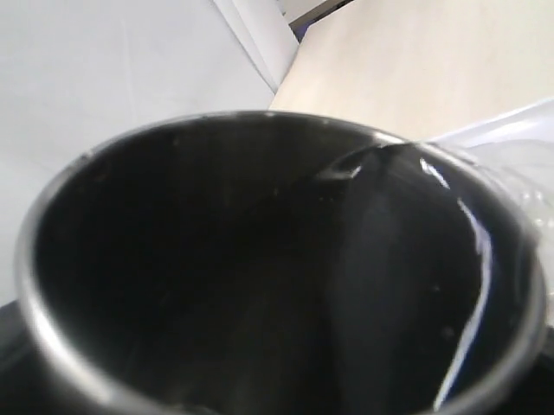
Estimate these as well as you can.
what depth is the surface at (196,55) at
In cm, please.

72 cm

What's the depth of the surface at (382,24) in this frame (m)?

0.74 m

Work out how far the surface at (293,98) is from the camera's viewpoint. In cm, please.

77 cm

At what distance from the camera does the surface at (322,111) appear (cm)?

66 cm

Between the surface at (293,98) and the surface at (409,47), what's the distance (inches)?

9 in

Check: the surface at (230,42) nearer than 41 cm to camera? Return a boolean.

false

